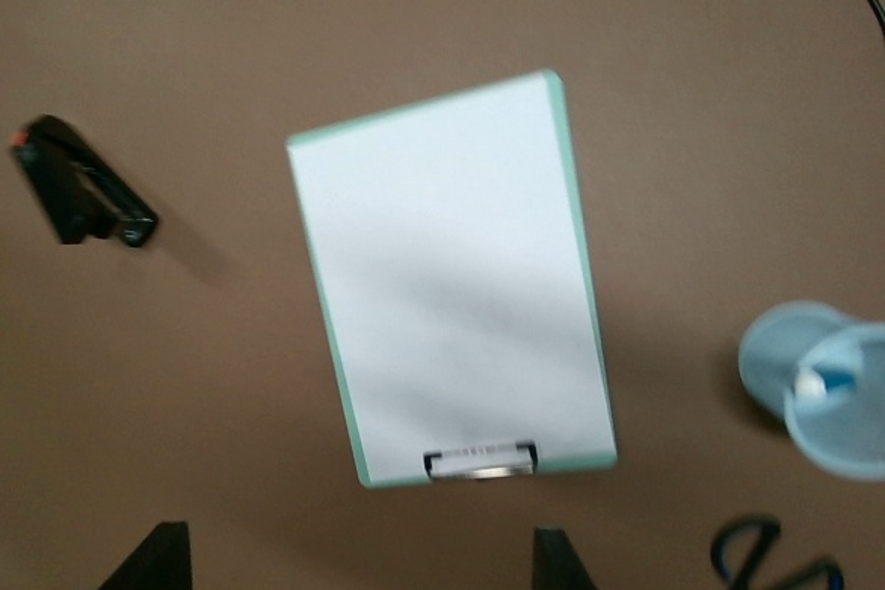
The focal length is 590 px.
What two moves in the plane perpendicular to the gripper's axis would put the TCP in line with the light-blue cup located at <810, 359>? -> Right 24.9 cm / up 2.1 cm.
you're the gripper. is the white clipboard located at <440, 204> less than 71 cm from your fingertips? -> Yes.
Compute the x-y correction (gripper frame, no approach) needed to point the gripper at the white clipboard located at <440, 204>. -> Right 4.2 cm / up 12.3 cm.
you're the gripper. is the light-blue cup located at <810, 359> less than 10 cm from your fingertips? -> No.
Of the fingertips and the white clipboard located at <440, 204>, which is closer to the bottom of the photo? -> The fingertips.
